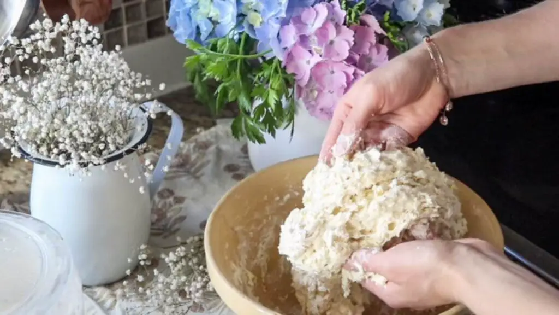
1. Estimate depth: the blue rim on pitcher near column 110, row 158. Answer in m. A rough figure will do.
It's 1.02m away.
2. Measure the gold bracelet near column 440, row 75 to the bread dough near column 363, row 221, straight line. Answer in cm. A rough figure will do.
22cm or so.
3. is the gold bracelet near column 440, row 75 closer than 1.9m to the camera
yes
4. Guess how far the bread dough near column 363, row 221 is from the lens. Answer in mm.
It's 965mm away.
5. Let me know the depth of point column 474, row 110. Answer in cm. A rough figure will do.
It's roughly 124cm from the lens.
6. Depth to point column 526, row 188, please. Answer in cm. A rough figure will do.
Point column 526, row 188 sits about 108cm away.
